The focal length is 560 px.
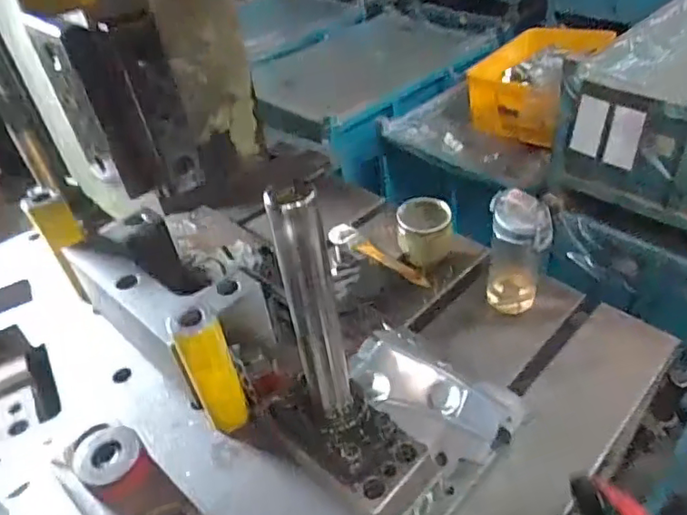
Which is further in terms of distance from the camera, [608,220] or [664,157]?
[608,220]

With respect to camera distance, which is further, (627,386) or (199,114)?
(199,114)

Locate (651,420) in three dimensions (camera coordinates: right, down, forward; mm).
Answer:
(442, 234, 777)

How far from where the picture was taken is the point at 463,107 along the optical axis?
2208 millimetres

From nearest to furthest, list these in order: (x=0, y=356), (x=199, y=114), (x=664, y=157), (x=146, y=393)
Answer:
(x=146, y=393), (x=0, y=356), (x=199, y=114), (x=664, y=157)

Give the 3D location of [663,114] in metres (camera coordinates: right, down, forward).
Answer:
(0.802, -0.358, 1.354)

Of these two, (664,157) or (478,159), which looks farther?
(478,159)

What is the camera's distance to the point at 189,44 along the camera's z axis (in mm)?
992

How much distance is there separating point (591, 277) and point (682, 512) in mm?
693

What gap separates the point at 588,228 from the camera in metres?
1.692

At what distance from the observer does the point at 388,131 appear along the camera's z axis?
7.080 ft

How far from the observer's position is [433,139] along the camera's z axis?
2.286 metres

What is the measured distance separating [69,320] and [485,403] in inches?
19.67

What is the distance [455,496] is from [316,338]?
0.301m

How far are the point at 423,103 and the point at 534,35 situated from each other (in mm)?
620

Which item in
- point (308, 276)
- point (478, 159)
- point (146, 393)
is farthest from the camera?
point (478, 159)

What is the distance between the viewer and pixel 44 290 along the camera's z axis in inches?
29.30

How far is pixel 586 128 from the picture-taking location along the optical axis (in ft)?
4.970

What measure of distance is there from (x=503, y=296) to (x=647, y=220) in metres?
0.999

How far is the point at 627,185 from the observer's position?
1530 millimetres

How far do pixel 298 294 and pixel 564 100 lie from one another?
1412mm

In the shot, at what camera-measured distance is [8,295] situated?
741 mm

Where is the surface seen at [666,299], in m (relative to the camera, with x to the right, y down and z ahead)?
(0.966, 0.126, 1.617)
